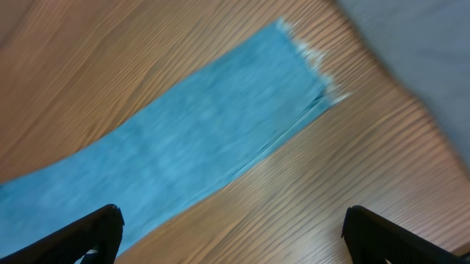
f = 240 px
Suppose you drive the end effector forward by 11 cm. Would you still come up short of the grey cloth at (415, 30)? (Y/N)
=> Y
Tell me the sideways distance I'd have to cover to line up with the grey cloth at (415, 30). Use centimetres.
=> Right by 22.0 cm
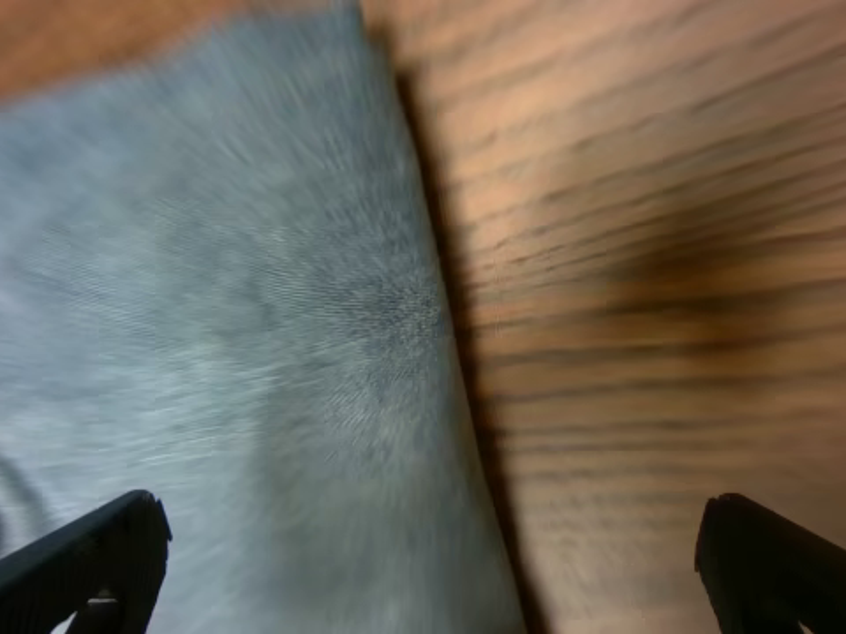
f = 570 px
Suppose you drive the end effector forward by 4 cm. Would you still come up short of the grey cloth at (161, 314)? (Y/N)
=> Y
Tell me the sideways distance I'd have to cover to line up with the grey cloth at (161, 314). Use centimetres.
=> Left by 7.6 cm
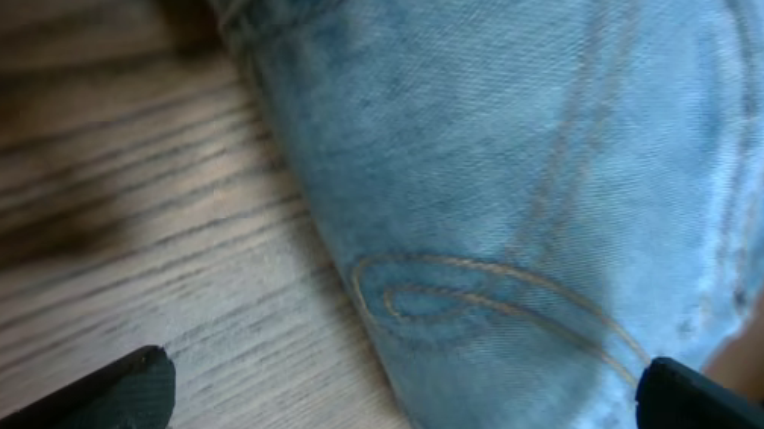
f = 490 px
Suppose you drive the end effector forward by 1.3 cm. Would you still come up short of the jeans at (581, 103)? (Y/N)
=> Y
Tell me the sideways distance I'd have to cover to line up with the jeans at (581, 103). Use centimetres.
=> Right by 3.7 cm
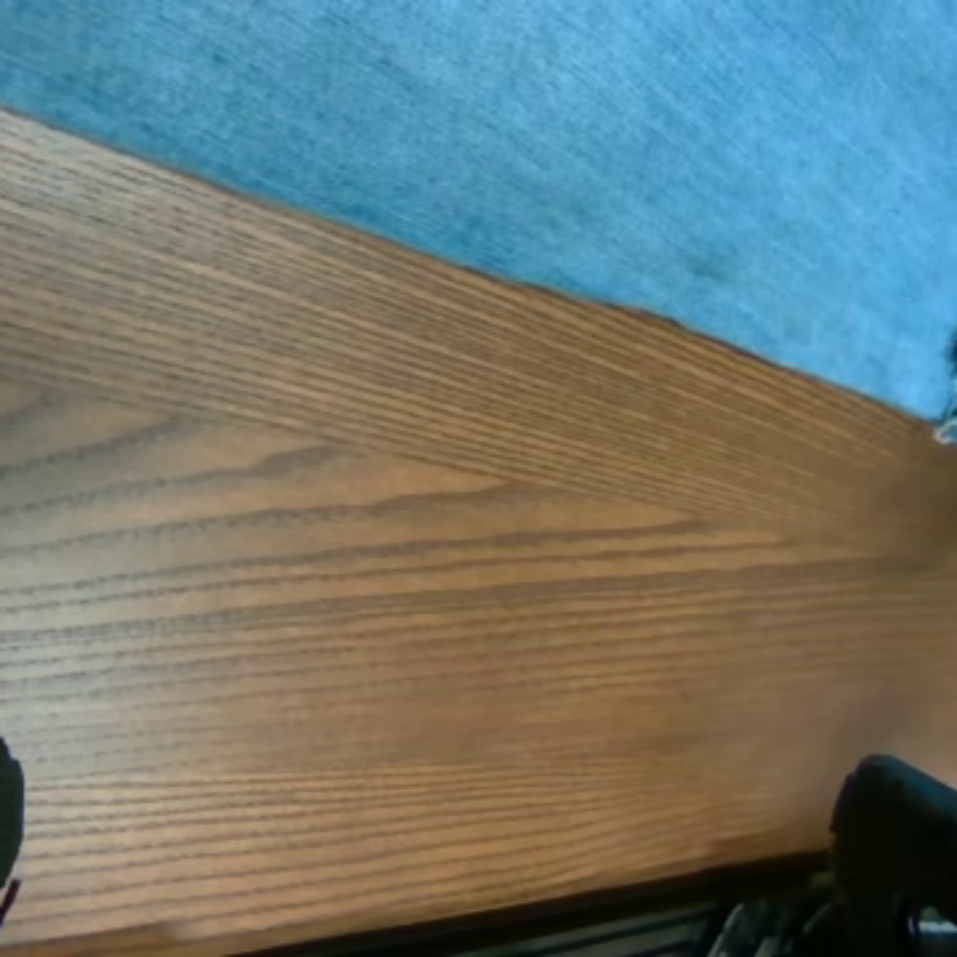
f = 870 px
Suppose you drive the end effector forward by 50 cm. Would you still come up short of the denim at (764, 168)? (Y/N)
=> N
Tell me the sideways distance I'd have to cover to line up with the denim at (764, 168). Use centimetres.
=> Right by 11.5 cm
